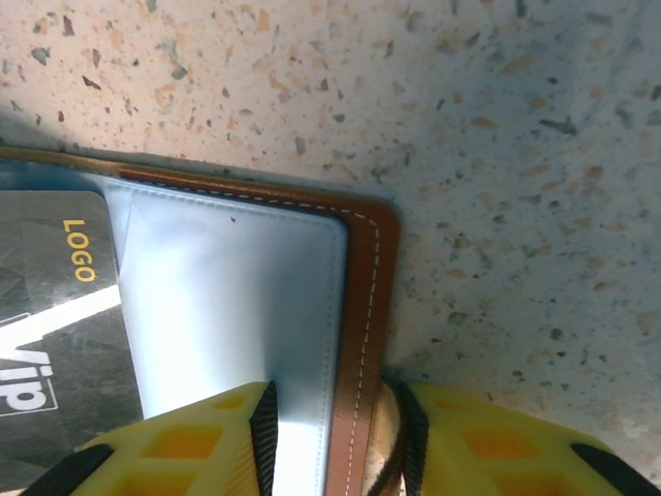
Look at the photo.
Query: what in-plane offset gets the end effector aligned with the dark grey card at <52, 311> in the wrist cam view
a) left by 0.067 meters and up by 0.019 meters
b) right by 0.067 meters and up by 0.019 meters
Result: a)
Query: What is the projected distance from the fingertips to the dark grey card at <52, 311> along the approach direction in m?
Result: 0.009 meters
